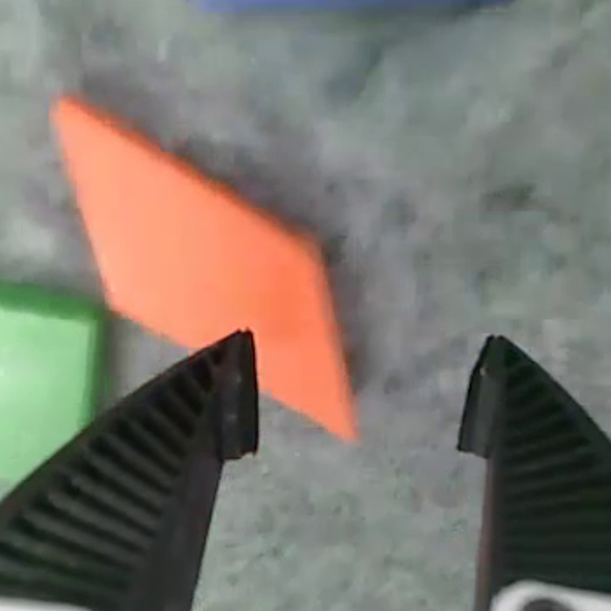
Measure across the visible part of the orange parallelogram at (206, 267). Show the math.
Real size ≈ 2.6 cm
Endpoints: (165, 336), (246, 201)
Apparent size = √((246 - 165)² + (336 - 201)²) = 157 px
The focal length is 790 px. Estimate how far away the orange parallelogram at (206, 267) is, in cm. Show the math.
Distance = focal length · real size / apparent size = 790 · 2.6 / 157 = 13.1 cm
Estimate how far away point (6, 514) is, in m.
0.09
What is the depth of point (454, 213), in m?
0.13
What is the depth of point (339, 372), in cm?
13.4
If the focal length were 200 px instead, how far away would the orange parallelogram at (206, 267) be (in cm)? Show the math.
Distance = focal length · real size / apparent size = 200 · 2.6 / 157 = 3.3 cm
